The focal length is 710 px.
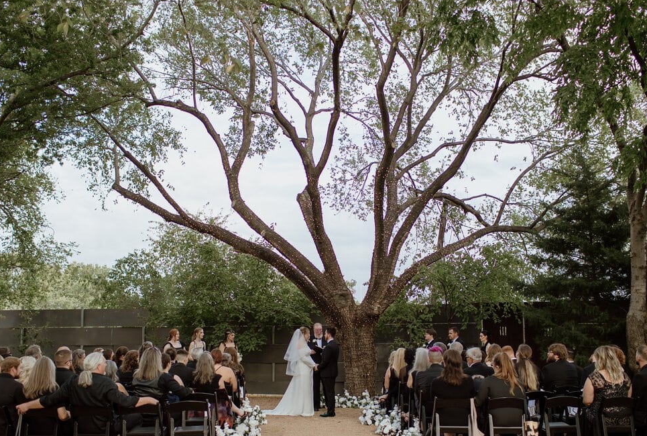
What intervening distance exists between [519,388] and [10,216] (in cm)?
1422

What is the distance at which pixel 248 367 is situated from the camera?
17594 mm

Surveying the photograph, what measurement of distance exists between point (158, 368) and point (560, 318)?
1091 centimetres

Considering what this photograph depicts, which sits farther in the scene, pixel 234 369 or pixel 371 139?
pixel 371 139

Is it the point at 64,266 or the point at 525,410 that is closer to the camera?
the point at 525,410

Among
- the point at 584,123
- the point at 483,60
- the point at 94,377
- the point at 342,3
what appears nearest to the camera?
the point at 94,377

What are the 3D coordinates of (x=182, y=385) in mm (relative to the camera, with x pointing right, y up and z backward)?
(-1655, -1958, -8286)

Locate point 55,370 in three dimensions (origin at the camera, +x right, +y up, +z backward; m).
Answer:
(-3.05, -1.74, -8.09)

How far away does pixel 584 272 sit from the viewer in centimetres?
1609

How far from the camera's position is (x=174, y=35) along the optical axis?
15527 mm

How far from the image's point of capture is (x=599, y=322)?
15920mm

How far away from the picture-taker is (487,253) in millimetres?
15950

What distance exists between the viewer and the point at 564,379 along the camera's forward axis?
9.16 m

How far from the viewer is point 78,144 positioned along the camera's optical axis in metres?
15.2

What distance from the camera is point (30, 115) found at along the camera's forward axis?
43.3 ft

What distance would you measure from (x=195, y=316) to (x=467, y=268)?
661 cm

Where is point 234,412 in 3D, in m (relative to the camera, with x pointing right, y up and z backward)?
(-1.36, -2.98, -10.85)

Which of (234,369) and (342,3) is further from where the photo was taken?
(342,3)

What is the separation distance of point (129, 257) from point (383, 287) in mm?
7043

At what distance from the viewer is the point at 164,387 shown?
26.7 feet

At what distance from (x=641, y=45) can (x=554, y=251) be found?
22.8ft

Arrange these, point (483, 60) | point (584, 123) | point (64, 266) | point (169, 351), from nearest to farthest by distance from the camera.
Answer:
point (584, 123) → point (169, 351) → point (483, 60) → point (64, 266)

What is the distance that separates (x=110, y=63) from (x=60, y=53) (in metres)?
0.92
